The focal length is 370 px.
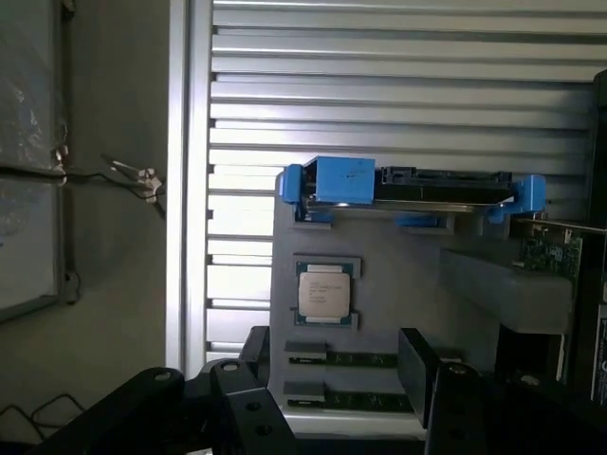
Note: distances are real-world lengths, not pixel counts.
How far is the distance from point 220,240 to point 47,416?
130.8 cm

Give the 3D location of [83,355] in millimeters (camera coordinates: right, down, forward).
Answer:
(-703, 399, 1188)

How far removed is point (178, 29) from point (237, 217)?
0.17m

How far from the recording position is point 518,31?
0.32m

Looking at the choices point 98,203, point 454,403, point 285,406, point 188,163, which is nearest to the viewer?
point 454,403

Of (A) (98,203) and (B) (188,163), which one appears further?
(A) (98,203)

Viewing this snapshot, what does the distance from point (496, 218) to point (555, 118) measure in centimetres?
19.4

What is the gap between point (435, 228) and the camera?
0.29 m

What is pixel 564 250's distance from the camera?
251 mm

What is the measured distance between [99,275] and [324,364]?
3.572 ft

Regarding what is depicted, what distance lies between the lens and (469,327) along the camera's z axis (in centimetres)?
32.0

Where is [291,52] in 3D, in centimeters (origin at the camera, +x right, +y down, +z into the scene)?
(-1.0, -15.6, 32.3)

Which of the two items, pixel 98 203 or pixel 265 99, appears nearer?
pixel 265 99

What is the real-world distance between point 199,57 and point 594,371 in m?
0.43

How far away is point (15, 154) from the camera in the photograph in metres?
0.95

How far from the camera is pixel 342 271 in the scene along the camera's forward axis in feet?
1.03

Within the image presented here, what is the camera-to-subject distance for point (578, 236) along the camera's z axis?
241 millimetres

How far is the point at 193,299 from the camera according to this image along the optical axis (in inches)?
13.19

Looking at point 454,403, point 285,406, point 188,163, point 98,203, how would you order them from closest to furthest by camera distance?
point 454,403
point 285,406
point 188,163
point 98,203

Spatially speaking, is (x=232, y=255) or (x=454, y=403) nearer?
(x=454, y=403)

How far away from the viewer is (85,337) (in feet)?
3.88

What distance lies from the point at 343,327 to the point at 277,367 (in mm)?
68

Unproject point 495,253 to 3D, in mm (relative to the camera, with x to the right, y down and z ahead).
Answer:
(164, 18, 315)
